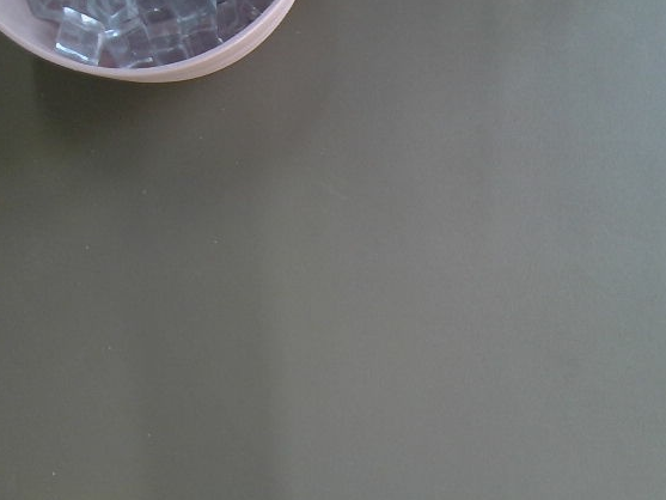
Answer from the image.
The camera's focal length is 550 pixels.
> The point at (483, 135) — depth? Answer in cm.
Around 37.0 cm.
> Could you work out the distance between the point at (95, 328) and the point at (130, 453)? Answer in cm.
Roughly 9.0 cm.
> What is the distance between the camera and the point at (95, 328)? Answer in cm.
The depth is 38.2 cm.
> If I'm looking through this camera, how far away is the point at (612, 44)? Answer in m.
About 0.366 m.
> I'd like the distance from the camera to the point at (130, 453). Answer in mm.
382 mm, roughly.
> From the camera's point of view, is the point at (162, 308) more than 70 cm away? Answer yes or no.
no
